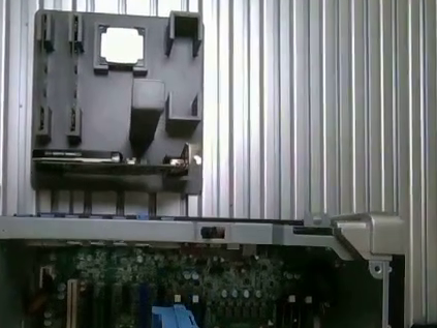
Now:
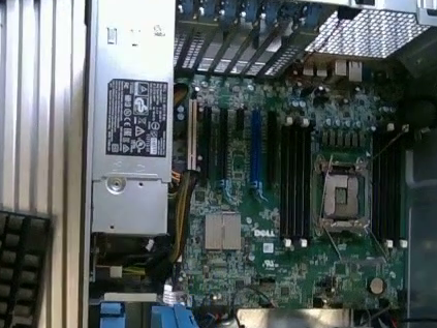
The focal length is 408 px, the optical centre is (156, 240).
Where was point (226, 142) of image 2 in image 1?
[111, 319]
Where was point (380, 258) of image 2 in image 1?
out of view
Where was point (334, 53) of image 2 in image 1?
hidden
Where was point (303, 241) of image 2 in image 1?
out of view
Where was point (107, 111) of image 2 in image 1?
out of view
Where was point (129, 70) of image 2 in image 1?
out of view
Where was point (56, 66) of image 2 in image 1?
out of view
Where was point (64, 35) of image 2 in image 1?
out of view
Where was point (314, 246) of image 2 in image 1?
out of view
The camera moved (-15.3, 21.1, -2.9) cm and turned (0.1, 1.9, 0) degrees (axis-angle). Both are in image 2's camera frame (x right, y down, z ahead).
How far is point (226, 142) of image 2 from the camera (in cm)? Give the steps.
Match in image 1: (111, 319)
Lens distortion: small
Corrected for the turn = (111, 319) rotated by (-0.1, -1.9, 0) degrees = (97, 320)
Disparity in y = 320 - 142 = 178 px
Pixels from centre = 320 - 240 = 80 px
Depth = (focal length × move down - pixels from centre × move ahead) / disparity = (408 × 21.1 - 80 × (-2.9)) / 178 = (8608.8 - (-232)) / 178 = 8840.8 / 178 = 49.7 cm
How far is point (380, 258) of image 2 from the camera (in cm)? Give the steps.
Match in image 1: out of view, so can't triangulate
Depth by eye ≈ 52.0 cm
